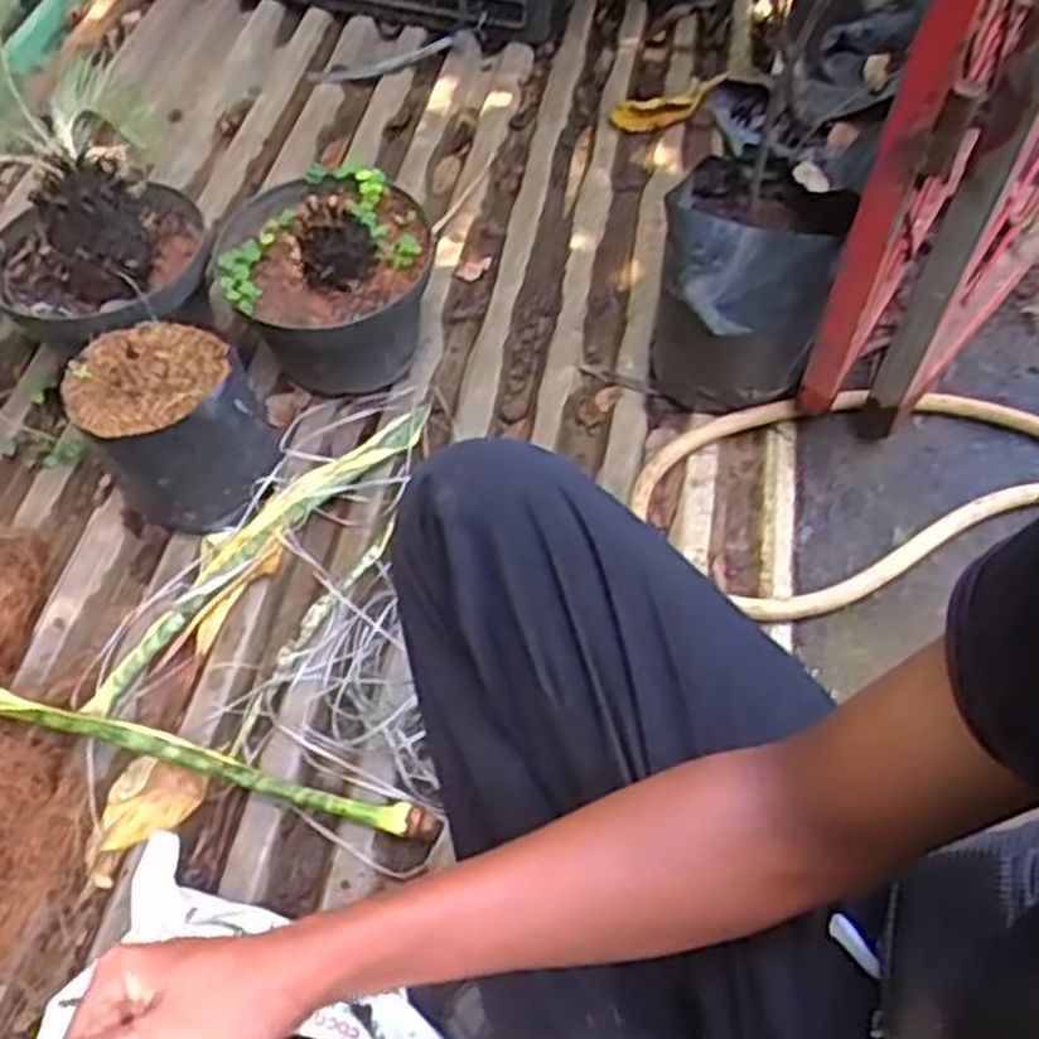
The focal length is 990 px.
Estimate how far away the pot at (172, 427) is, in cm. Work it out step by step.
Edges: (102, 334), (236, 524)
Physical span: about 22.6 cm
Span in the image = sqrt((236 - 102)^2 + (524 - 334)^2) = 232 px
Distance from the camera = focal length * physical span / span in the image = 990 * 22.6 / 232 = 96.4 cm
